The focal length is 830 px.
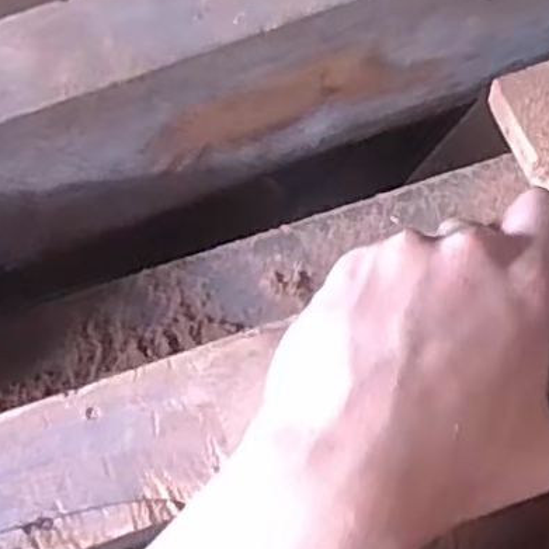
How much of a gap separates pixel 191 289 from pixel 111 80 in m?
0.114

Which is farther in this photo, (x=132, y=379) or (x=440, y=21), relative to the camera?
(x=440, y=21)

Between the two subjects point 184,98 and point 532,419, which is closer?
point 532,419

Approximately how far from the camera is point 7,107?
1.135ft

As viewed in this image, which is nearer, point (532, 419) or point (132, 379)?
point (532, 419)

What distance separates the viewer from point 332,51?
381 mm

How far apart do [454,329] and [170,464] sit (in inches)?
4.40

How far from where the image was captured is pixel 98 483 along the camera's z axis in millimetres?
295

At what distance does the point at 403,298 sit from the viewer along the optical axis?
0.244m

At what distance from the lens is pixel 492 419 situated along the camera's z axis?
238 mm

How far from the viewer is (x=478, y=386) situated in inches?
9.29

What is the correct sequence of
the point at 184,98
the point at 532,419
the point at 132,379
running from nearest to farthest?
the point at 532,419
the point at 132,379
the point at 184,98

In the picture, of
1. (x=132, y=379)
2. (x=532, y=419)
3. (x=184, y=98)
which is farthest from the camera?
(x=184, y=98)

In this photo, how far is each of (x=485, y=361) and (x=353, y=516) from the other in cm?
5.6

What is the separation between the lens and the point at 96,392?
30.4 centimetres

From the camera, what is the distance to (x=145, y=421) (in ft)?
0.978

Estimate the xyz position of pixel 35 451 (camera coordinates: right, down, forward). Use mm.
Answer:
(-81, 59, 301)

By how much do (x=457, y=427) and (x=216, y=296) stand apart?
19.8cm

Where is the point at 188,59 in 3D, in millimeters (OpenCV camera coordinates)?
(-36, -90, 344)

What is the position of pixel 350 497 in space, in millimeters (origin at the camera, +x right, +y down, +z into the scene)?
(20, 56, 221)

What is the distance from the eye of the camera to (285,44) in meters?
0.362

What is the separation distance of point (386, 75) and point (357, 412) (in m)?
0.234

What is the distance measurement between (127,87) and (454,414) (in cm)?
20.0
